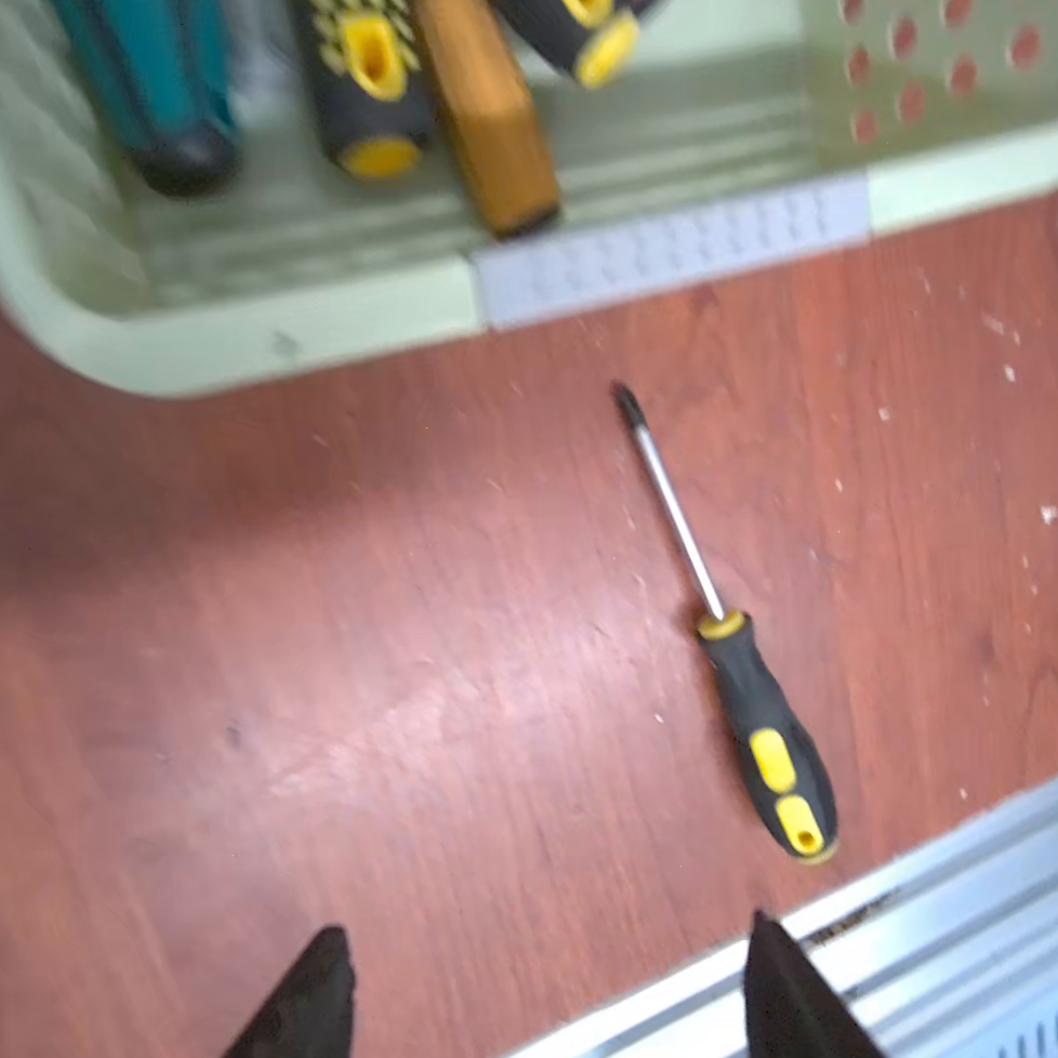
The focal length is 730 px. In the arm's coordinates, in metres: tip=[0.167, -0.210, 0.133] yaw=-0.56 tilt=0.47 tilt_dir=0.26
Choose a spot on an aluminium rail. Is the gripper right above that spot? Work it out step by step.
Aluminium rail: pixel (994, 947)
Spot straight below the gripper: (422, 659)
Gap right in the picture ≈ 0.231 m
Gap up in the picture ≈ -0.139 m
Picture right, in the arm's axes = (cos(yaw), sin(yaw)) = (cos(-0.56), sin(-0.56)) = (0.847, -0.531)
Picture up, in the arm's axes = (-sin(yaw), cos(yaw)) = (0.531, 0.847)
Move = gap right × picture right + gap up × picture up = 0.231 × (0.847, -0.531) + (-0.139) × (0.531, 0.847) = (0.122, -0.240) m
Goal = tip + move = (0.167, -0.210) + (0.122, -0.240) = (0.289, -0.450) m
Length of the move = √(0.122² + (-0.240)²) = 0.269 m
Lined up (within 0.02 m)? 0.269 ≥ 0.02, so no
